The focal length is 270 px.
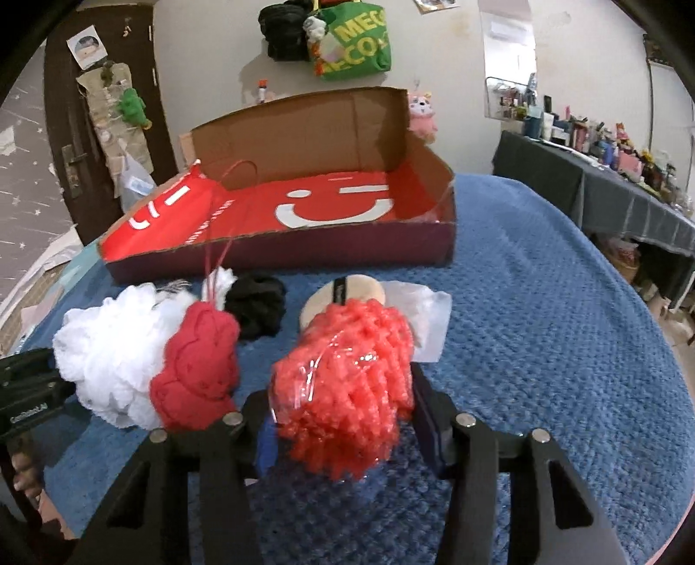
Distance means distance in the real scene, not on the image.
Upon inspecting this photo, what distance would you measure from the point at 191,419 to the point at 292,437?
5.3 cm

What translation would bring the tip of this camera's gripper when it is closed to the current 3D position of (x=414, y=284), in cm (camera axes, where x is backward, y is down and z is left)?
(-4.2, -4.8, -4.2)

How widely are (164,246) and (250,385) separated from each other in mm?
250

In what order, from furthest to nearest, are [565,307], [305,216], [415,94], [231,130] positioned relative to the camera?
1. [415,94]
2. [231,130]
3. [305,216]
4. [565,307]

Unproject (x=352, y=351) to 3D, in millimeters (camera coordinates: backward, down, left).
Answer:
(-92, 17, -2)

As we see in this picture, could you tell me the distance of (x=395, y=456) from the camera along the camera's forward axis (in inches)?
3.94

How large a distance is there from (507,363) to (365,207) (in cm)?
22.2

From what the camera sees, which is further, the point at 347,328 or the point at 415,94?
the point at 415,94

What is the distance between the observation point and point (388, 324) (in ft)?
0.35

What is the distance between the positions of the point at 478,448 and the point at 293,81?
1409 mm

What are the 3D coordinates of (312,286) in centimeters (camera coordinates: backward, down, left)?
(-19.2, -1.1, 2.5)

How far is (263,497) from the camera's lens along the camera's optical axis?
0.293ft

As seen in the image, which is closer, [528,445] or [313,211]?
[528,445]

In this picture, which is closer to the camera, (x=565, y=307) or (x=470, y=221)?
(x=565, y=307)

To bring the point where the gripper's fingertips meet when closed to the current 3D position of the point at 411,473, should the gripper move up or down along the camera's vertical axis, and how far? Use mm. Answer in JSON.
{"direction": "down", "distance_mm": 36}

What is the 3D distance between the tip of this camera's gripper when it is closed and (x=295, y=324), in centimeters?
5.6

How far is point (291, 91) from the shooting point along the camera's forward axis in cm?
95.6

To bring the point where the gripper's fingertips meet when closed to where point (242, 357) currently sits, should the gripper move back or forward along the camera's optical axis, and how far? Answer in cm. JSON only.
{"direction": "forward", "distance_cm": 2.2}

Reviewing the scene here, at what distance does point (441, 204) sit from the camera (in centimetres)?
15.2

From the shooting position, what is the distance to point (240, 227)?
27.6 centimetres

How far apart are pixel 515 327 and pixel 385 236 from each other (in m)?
0.10

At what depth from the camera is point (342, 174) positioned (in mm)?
381

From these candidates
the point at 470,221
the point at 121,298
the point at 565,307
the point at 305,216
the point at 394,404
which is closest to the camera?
the point at 394,404

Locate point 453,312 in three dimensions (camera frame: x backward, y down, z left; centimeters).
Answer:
(-16.0, 0.7, -6.7)

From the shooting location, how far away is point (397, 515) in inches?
3.15

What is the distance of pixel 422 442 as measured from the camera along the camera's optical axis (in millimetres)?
81

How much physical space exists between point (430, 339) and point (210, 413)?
0.12 meters
